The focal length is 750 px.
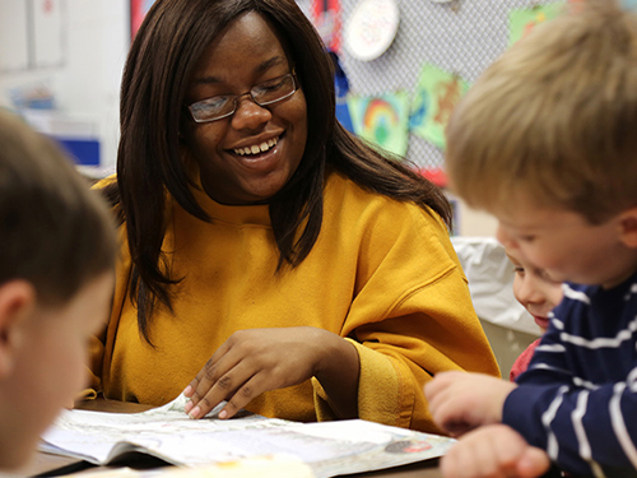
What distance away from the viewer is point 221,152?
110cm

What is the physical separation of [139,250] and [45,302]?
2.20 feet

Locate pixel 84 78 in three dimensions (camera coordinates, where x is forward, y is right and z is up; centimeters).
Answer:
(335, -104, 71)

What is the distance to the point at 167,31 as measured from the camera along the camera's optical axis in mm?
1032

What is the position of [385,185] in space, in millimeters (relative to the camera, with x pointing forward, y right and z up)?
(1123, 100, 80)

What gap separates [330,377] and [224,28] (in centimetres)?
49

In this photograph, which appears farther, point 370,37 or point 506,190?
point 370,37

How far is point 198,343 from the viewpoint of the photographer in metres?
1.07

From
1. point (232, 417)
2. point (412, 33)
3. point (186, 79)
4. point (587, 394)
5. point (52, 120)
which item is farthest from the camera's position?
point (52, 120)

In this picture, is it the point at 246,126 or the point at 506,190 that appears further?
the point at 246,126

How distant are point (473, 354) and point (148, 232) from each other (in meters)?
0.49

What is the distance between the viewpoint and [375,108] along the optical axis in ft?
7.41

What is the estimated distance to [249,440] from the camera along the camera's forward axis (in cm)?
72

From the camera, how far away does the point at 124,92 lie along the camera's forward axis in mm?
1130

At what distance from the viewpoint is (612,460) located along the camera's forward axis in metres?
0.50

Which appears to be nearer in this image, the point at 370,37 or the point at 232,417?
the point at 232,417

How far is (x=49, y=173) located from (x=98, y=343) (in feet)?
2.56

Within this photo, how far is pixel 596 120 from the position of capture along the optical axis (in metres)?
0.50

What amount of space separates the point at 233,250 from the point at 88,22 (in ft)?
8.34

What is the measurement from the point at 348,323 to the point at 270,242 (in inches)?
7.0

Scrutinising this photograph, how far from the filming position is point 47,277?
16.5 inches

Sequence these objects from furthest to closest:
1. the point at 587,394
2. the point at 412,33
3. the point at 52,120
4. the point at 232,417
the point at 52,120, the point at 412,33, the point at 232,417, the point at 587,394

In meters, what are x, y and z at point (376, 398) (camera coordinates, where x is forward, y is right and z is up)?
(0.89, 0.07, -0.19)
